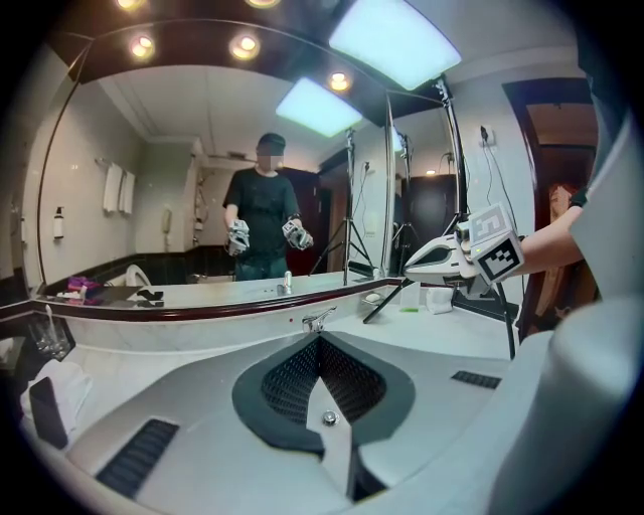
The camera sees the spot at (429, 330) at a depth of 44.3 cm.
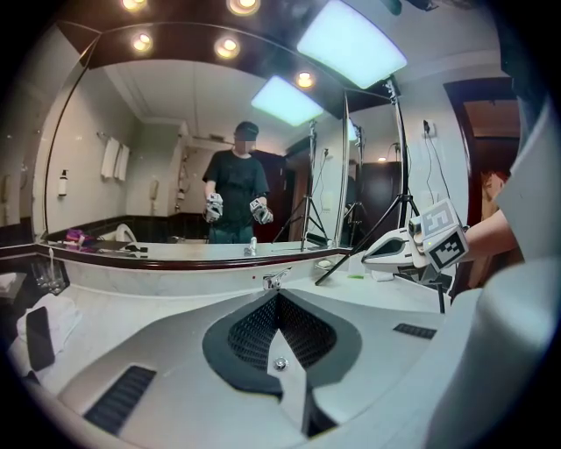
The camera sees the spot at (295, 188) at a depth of 217.3 cm.
